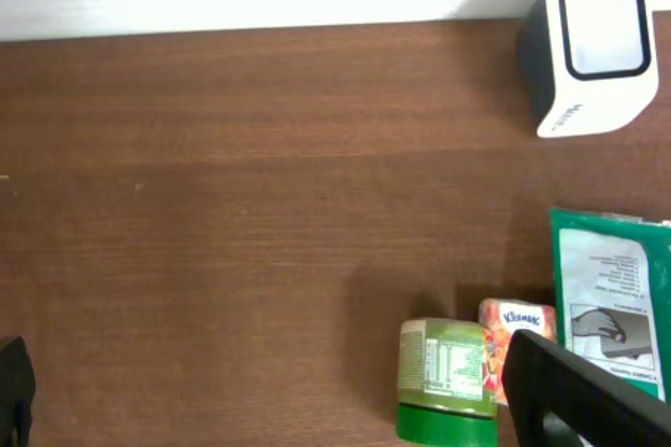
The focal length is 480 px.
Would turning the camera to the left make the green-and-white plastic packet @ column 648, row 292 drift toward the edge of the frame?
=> yes
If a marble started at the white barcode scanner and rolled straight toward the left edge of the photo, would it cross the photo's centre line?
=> yes
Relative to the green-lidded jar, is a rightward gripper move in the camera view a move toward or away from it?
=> toward
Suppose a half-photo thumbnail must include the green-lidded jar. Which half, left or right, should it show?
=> right
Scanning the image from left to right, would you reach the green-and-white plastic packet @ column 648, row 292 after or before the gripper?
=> after
